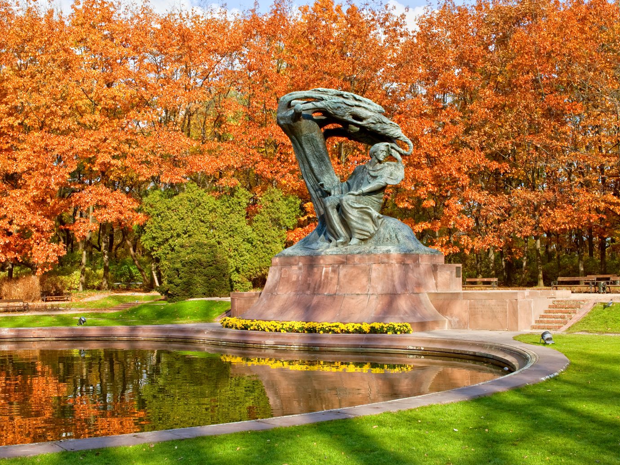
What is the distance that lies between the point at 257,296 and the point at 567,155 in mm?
19524

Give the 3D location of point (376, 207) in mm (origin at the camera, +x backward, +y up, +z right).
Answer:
(-24577, 884, 2345)

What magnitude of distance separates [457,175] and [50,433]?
97.3ft

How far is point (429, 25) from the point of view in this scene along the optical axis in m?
41.4

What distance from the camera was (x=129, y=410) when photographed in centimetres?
1065

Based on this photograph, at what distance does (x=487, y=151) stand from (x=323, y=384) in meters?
28.8

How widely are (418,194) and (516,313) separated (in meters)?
16.2

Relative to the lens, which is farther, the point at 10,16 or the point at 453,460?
the point at 10,16

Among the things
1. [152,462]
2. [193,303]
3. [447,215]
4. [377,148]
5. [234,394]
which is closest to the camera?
[152,462]

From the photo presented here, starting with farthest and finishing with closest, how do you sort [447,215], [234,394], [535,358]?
[447,215]
[535,358]
[234,394]

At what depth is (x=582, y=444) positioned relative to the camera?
7544 mm

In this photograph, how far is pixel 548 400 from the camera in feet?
32.6

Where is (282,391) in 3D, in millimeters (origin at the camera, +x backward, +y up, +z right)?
(-12165, -2830, -494)

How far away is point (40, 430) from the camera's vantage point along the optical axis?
30.5 feet

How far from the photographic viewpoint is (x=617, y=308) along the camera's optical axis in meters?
22.4

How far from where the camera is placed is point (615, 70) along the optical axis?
3900 cm

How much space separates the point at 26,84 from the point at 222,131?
1299 cm

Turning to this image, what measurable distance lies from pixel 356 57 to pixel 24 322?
73.4ft

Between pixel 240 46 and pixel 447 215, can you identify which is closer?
pixel 447 215

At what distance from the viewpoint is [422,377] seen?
45.3ft

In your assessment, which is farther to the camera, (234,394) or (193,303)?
(193,303)

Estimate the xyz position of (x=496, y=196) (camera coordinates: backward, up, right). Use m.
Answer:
(-37.95, 1.97, 10.21)

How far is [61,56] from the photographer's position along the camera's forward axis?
124ft
